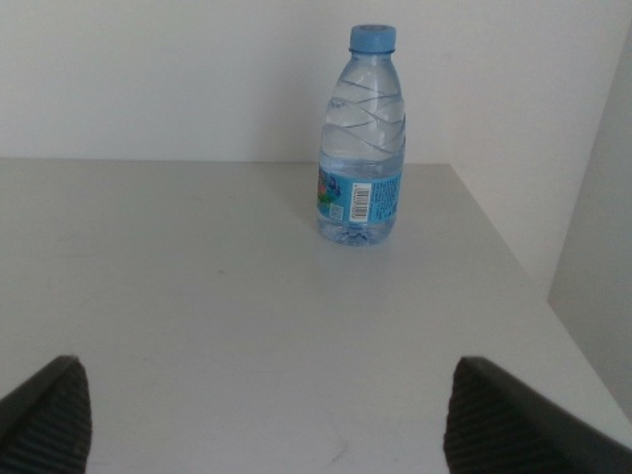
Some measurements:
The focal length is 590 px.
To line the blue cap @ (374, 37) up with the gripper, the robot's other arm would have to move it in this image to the left.
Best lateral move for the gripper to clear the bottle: left.
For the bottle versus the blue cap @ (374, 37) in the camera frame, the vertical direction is down.
